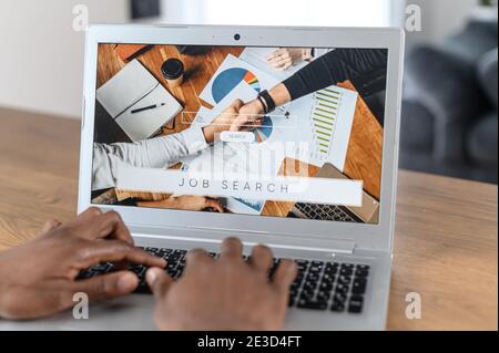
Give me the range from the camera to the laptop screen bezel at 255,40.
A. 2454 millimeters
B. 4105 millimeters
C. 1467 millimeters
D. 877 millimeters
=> C
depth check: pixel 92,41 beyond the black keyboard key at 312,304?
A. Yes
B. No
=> A
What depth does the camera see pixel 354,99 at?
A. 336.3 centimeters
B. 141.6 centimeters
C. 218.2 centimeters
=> B
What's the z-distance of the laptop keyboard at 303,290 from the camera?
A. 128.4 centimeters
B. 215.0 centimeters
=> A
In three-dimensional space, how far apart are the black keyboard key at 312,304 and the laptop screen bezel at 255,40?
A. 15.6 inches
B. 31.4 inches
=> A
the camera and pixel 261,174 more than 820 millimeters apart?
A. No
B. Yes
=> B
